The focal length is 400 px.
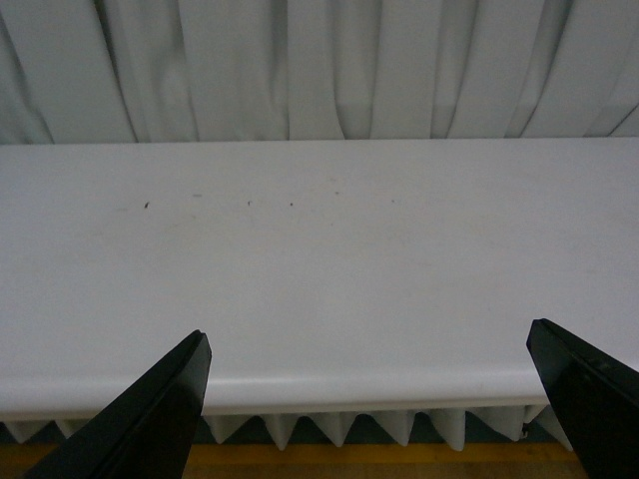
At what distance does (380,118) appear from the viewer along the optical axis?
0.611 metres

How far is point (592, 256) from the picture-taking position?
1.401 feet

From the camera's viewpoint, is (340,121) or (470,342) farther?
(340,121)

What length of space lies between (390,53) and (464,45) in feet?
0.365

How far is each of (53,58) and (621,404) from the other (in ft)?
2.288

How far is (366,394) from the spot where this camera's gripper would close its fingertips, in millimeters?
218

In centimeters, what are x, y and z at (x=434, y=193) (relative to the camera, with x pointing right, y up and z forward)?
(15.5, 6.9, 53.5)

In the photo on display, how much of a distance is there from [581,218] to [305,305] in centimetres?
36.8

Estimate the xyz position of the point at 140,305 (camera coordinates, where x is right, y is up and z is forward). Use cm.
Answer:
(-16.7, -5.7, 36.8)

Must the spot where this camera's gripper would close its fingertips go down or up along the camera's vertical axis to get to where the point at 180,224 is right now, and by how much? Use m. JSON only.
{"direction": "up", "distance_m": 0.047}

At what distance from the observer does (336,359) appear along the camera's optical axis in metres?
0.314

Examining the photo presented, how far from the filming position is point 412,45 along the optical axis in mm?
544

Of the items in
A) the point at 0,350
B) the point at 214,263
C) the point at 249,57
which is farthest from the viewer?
the point at 249,57

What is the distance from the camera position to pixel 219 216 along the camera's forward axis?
1.599 feet

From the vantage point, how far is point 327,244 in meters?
0.440

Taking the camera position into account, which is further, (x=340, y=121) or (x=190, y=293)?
(x=340, y=121)

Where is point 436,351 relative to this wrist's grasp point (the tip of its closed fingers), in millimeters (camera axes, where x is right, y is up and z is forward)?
(86, -64, 220)

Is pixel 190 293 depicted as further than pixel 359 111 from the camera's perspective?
No

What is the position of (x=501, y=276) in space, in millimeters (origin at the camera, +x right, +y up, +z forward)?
(183, -33, 398)

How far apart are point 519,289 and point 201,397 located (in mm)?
366

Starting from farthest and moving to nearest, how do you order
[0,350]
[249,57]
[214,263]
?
1. [249,57]
2. [214,263]
3. [0,350]

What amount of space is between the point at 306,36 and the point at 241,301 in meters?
0.378

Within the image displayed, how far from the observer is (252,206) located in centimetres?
50.8

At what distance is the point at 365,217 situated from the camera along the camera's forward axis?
1.584ft

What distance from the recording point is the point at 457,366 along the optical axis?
0.309 meters

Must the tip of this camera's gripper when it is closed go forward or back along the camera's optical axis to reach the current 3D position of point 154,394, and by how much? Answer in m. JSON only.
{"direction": "back", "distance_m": 0.025}

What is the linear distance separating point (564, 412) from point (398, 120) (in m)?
0.572
